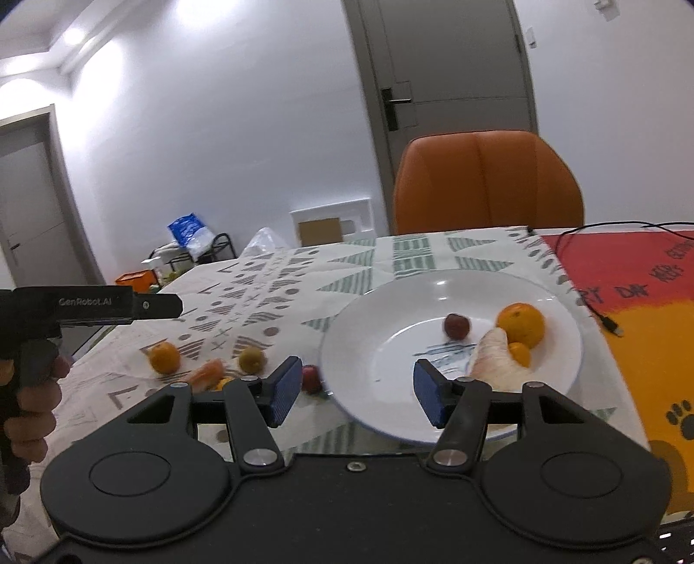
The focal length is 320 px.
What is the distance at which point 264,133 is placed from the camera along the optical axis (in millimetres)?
1620

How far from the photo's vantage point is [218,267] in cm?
60.5

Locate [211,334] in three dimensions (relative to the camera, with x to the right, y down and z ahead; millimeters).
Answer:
(-174, 58, 361)

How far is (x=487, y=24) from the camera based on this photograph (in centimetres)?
114.8

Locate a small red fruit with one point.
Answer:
(311, 378)

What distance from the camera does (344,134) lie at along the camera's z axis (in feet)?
5.15

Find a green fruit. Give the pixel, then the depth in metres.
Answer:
(252, 359), 0.291 metres

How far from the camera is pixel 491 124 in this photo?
141.0cm

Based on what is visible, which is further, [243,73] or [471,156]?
[243,73]

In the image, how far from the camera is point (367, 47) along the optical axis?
1.32m

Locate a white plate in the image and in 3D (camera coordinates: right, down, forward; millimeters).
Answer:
[378,347], at (19, 55, 286)

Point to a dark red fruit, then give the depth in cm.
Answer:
[456, 326], 26.8 cm

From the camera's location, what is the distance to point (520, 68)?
1228mm

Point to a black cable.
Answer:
[607, 323]

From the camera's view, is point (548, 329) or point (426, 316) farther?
point (426, 316)

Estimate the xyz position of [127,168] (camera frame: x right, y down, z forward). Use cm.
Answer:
(-166.5, -86.0, 180.9)

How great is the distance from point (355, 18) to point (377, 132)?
0.67m

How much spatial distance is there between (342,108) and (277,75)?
1.374 feet

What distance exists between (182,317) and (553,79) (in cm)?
158.2

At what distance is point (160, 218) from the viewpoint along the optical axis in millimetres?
1967

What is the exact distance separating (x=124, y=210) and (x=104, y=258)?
54.5cm

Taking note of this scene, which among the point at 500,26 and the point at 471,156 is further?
the point at 500,26

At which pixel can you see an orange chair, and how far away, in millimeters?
(486, 182), 727 millimeters
